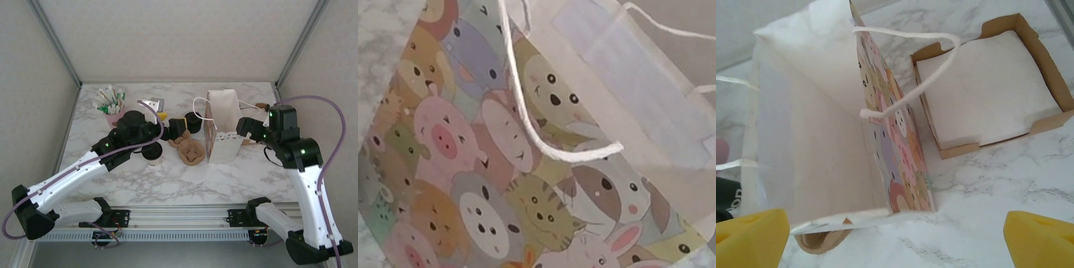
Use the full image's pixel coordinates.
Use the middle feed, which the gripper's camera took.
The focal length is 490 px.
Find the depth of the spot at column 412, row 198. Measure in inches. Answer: 15.0
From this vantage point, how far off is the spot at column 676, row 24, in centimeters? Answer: 71.9
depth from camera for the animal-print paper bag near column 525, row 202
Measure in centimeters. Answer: 30.1
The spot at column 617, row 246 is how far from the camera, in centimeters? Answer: 26.4
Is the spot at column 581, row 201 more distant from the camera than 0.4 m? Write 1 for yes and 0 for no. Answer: 0
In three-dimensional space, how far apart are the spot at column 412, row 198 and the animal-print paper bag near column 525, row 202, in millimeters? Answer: 121
